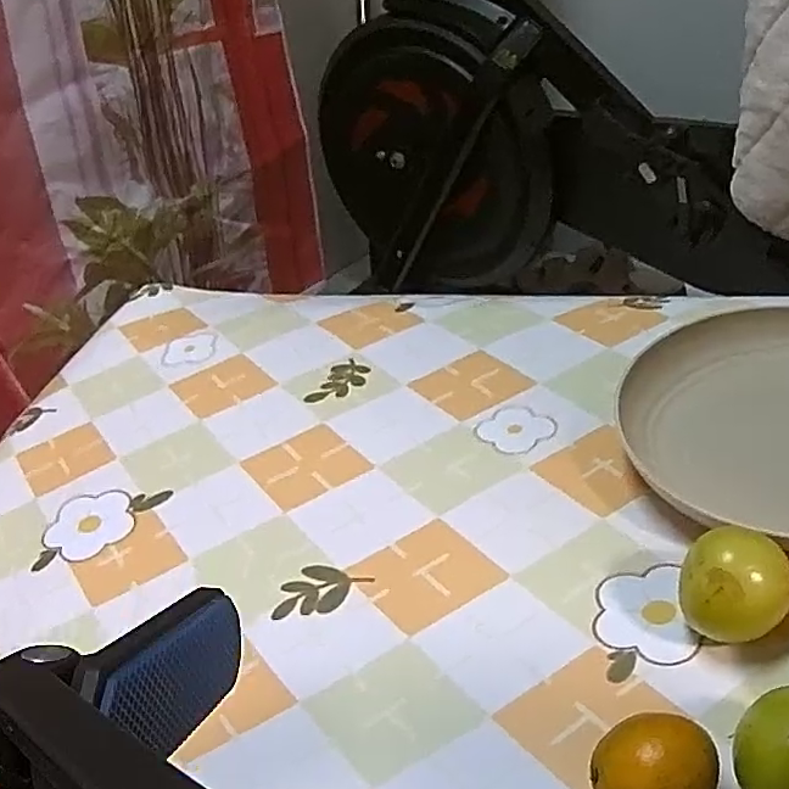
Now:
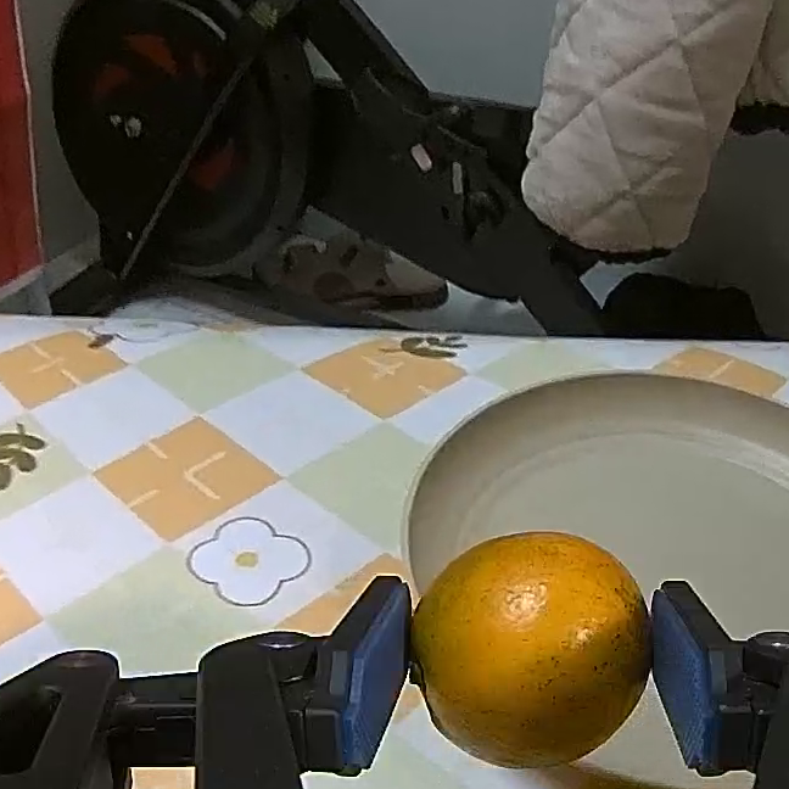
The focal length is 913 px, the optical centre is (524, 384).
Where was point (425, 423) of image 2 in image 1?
[635, 347]
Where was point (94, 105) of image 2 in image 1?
[358, 143]
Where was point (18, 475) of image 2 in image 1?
[353, 388]
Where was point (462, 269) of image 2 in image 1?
[695, 271]
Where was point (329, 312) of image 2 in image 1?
hidden
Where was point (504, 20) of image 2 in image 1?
[714, 49]
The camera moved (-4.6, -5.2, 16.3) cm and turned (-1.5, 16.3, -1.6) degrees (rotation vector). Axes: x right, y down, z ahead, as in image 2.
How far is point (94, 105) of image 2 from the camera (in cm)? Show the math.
In image 1: (358, 143)
Lens distortion: too large to triangulate
Estimated depth ≈ 116.5 cm
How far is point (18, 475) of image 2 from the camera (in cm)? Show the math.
In image 1: (353, 388)
Lens distortion: too large to triangulate
Estimated depth ≈ 32.4 cm
